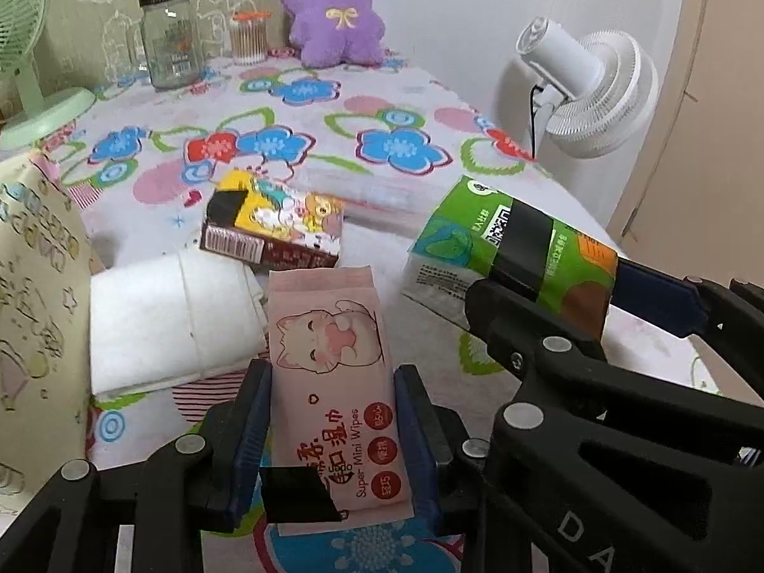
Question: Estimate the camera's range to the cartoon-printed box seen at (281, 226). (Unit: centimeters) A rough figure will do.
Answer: 20

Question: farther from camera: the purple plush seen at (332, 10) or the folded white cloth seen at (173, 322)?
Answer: purple plush

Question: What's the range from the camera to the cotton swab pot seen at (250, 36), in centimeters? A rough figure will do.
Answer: 49

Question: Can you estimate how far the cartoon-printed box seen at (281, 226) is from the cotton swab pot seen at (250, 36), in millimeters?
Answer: 444

